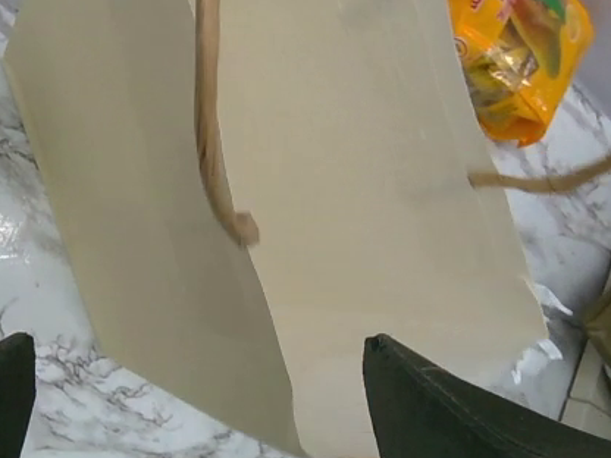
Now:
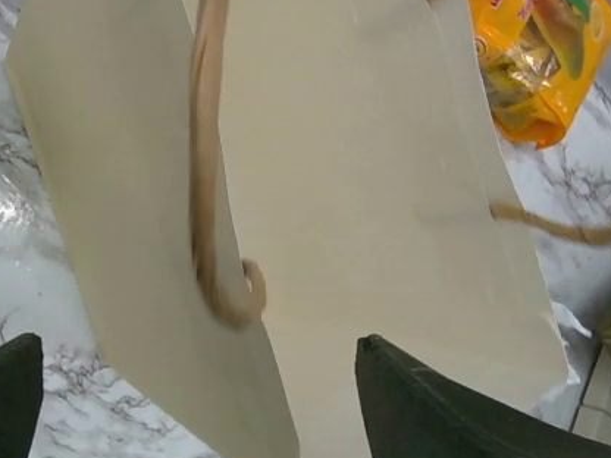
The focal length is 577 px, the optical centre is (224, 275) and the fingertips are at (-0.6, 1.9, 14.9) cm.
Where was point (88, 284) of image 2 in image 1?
[85, 276]
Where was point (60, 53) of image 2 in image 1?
[60, 43]
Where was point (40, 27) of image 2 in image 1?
[38, 20]
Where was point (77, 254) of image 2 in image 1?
[73, 247]
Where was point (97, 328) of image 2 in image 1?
[94, 319]
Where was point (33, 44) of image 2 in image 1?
[31, 39]
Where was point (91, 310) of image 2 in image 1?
[88, 301]
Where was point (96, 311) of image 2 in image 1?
[93, 301]
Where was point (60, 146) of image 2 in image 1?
[58, 138]
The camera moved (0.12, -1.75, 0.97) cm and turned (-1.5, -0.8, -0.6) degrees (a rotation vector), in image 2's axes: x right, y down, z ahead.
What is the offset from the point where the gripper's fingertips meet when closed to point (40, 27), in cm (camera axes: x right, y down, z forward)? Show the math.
Same point in image 1: (38, 20)
Lens distortion: small
With the camera's turn undone = (38, 20) rotated by (1.5, 0.8, 0.6) degrees = (47, 1)
Disparity in y = 1 - 27 = -26 px
Pixels from centre = 1 - 275 = -274 px
Depth = (focal length * move down - pixels from centre * move ahead) / disparity = (577 * (-1.75) - (-274) * 0.97) / (-26) = (-1009.75 - (-265.78)) / (-26) = -743.97 / (-26) = 28.6 cm
Right of the camera = (x - centre x) * depth / focal length = (40 - 224) * 28.6 / 577 = -9.1 cm
Down from the camera = (y - centre y) * depth / focal length = (27 - 275) * 28.6 / 577 = -12.3 cm
From the fingertips = (right, down, depth) - fingertips = (-9.1, -12.3, 28.6) - (-0.6, 1.9, 14.9) = (-8.5, -14.2, 13.7) cm
Would the fingertips close on that exact spot? no
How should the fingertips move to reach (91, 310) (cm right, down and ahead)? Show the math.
Same point in image 1: (88, 301)
Lens distortion: small
With the camera's turn undone = (88, 301) rotated by (1.5, 0.8, 0.6) degrees = (96, 284)
Disparity in y = 284 - 310 = -26 px
Pixels from centre = 284 - 275 = 9 px
Depth = (focal length * move down - pixels from centre * move ahead) / disparity = (577 * (-1.75) - 9 * 0.97) / (-26) = (-1009.75 - 8.73) / (-26) = -1018.48 / (-26) = 39.2 cm
Right of the camera = (x - centre x) * depth / focal length = (91 - 224) * 39.2 / 577 = -9.0 cm
Down from the camera = (y - centre y) * depth / focal length = (310 - 275) * 39.2 / 577 = 2.4 cm
From the fingertips = (right, down, depth) - fingertips = (-9.0, 2.4, 39.2) - (-0.6, 1.9, 14.9) = (-8.4, 0.5, 24.3) cm
Would the fingertips close on that exact spot? no
